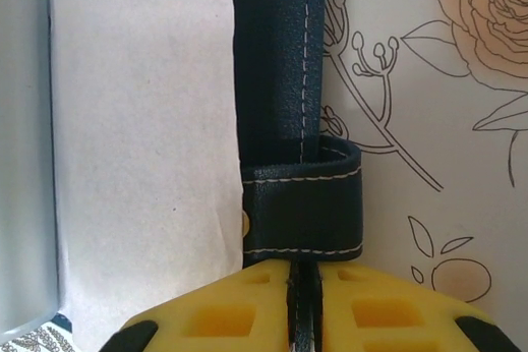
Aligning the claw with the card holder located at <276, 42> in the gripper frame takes 0.2 inches to the left and 2.0 inches up.
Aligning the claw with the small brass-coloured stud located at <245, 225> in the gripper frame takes 0.5 inches to the left and 0.7 inches up.
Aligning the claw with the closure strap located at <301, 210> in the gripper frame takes 0.0 inches to the left and 0.9 inches up.
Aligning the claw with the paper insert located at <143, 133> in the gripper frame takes 1.4 inches to the left and 1.3 inches up.
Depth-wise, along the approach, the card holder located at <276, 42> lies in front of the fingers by 0.6 inches.
